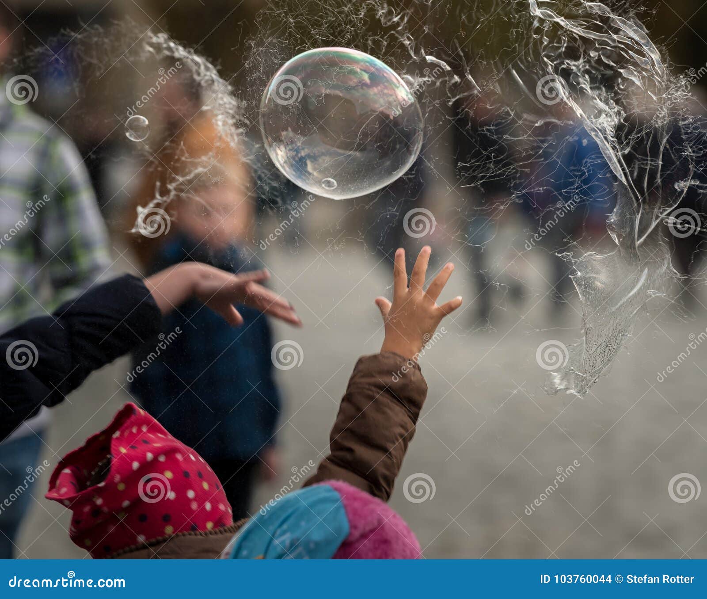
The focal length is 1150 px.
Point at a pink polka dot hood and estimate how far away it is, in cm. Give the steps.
Pixel: (136, 486)
Opposite edges: (50, 484), (222, 491)
Apparent span = sqrt((222 - 50)^2 + (491 - 484)^2) = 172 px
True span ≈ 19.6 cm
Distance from the camera = focal length * true span / apparent span = 1150 * 19.6 / 172 = 131.0 cm
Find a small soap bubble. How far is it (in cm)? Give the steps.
Pixel: (341, 123)
Opposite edges: (263, 95), (419, 151)
Apparent span = sqrt((419 - 263)^2 + (151 - 95)^2) = 166 px
True span ≈ 23.1 cm
Distance from the camera = focal length * true span / apparent span = 1150 * 23.1 / 166 = 160.0 cm
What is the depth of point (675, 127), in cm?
171.9
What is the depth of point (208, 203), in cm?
173.0
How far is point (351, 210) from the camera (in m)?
1.75
